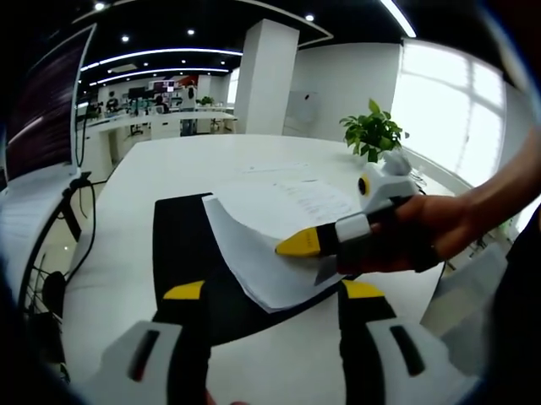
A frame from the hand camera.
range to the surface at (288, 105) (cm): 339.9
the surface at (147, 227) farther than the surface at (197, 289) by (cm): 18.1
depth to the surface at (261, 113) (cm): 270.7
